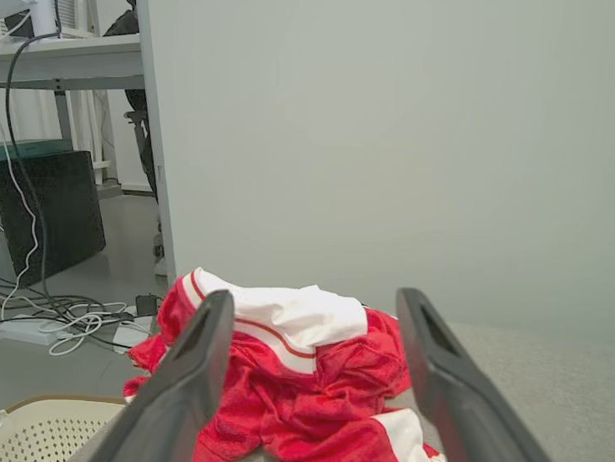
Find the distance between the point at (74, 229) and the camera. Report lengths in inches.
71.9 in

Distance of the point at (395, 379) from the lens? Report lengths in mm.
283 mm

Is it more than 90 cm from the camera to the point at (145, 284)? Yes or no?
Yes

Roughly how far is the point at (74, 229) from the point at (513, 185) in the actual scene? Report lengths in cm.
177.3 cm

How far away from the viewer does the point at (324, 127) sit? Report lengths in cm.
77.7 cm

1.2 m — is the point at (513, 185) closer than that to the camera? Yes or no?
Yes

